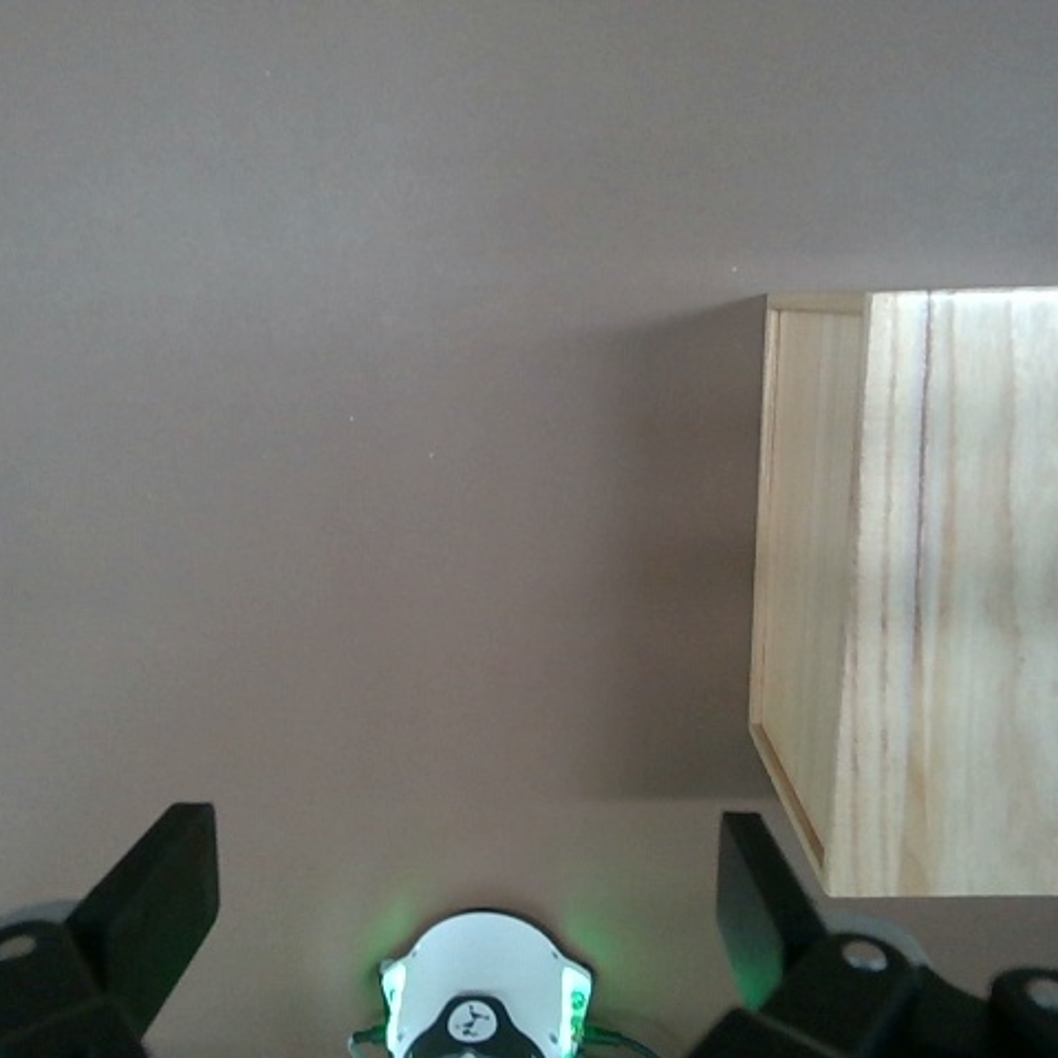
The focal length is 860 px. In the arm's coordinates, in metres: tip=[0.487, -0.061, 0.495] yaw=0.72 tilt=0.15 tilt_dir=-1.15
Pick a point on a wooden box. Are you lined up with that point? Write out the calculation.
Wooden box: pixel (1001, 596)
Going straight down, the gripper lands at: (537, 471)
Offset right in the picture ≈ 0.249 m
Offset up in the picture ≈ -0.038 m
Picture right, in the arm's axes = (cos(yaw), sin(yaw)) = (cos(0.72), sin(0.72)) = (0.752, 0.659)
Picture up, in the arm's axes = (-sin(yaw), cos(yaw)) = (-0.659, 0.752)
Move = offset right * picture right + offset up * picture up = 0.249 * (0.752, 0.659) + (-0.038) * (-0.659, 0.752) = (0.212, 0.136) m
Goal = tip + move = (0.487, -0.061) + (0.212, 0.136) = (0.699, 0.075) m
Length of the move = sqrt(0.212^2 + 0.136^2) = 0.252 m
Lined up (within 0.02 m)? 0.252 >= 0.02, so no
